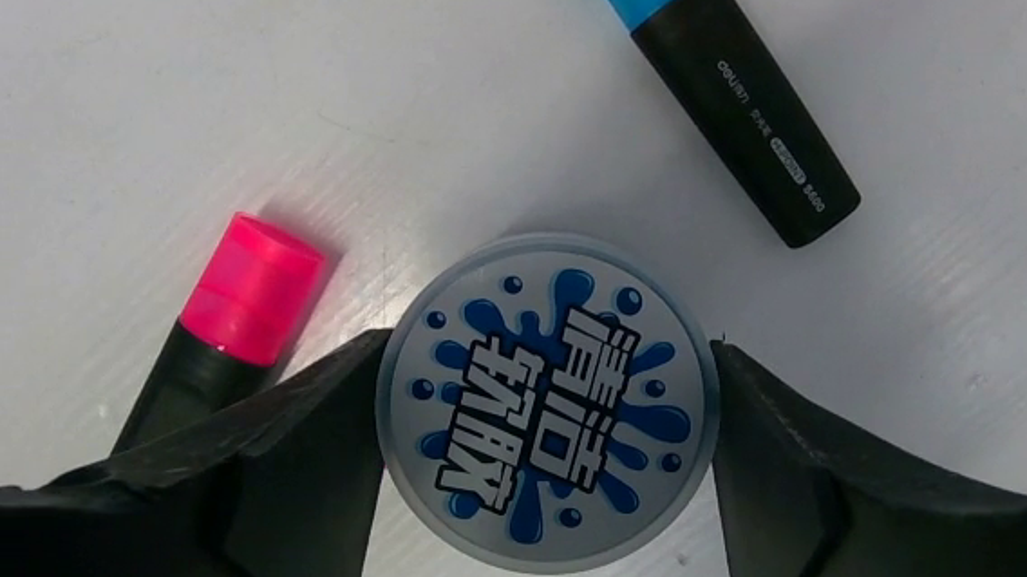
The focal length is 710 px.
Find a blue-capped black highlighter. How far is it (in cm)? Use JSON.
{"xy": [684, 20], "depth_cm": 17.8}
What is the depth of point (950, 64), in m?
0.20
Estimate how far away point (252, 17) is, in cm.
19.0
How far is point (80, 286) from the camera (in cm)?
19.5
